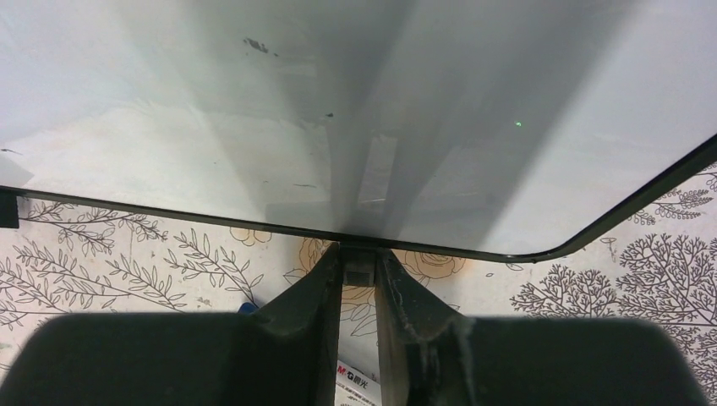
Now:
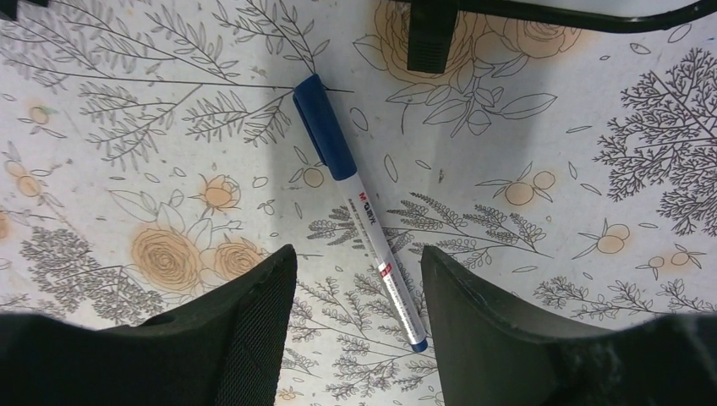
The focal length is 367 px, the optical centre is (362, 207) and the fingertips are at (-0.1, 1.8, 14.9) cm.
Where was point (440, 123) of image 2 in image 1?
[365, 334]
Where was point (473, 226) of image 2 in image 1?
out of view
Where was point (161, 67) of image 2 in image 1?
[116, 301]
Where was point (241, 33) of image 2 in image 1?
[188, 272]
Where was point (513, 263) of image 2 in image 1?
out of view
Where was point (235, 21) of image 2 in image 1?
[183, 263]
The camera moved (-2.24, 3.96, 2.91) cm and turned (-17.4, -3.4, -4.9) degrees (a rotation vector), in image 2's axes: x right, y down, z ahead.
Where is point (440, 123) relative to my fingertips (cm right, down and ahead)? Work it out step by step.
Same point in image 1: (365, 334)
Lens distortion: small
With the camera's turn undone = (365, 334) rotated by (17.4, 3.4, 4.9) degrees = (381, 219)
Shift in y = 219 − 123 = 96 px
Pixels from centre = 219 − 207 = 12 px
Depth = (focal length × move down − pixels from centre × move ahead) / shift = (367 × 3.96 − 12 × 2.91) / 96 = (1453.32 − 34.92) / 96 = 1418.4 / 96 = 14.8 cm
Right of the camera = (x − centre x) × depth / focal length = (440 − 362) × 14.8 / 367 = 3.1 cm
Down from the camera = (y − centre y) × depth / focal length = (123 − 207) × 14.8 / 367 = -3.4 cm
Offset = (right, down, depth) − fingertips = (3.1, -3.4, 14.8) − (-0.1, 1.8, 14.9) = (3.2, -5.2, -0.1) cm
Would the fingertips close on that exact spot? no
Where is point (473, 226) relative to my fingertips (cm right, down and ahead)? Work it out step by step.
Same point in image 1: out of view, so can't triangulate
Depth ≈ 16.3 cm
Right of the camera = (x − centre x) × depth / focal length = (473 − 362) × 16.3 / 367 = 4.9 cm
Down from the camera = (y − centre y) × depth / focal length = (226 − 207) × 16.3 / 367 = 0.8 cm
Offset = (right, down, depth) − fingertips = (4.9, 0.8, 16.3) − (-0.1, 1.8, 14.9) = (5.0, -1.0, 1.4) cm
Would the fingertips close on that exact spot? no
